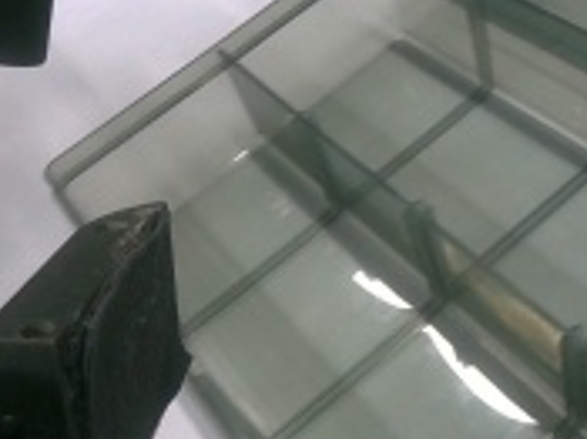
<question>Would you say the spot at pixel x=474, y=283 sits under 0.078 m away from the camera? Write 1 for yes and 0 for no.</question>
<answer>0</answer>
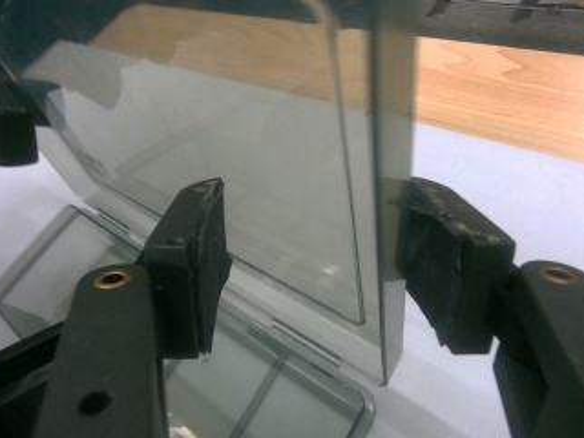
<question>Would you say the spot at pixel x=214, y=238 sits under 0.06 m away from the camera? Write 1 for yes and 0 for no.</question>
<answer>0</answer>
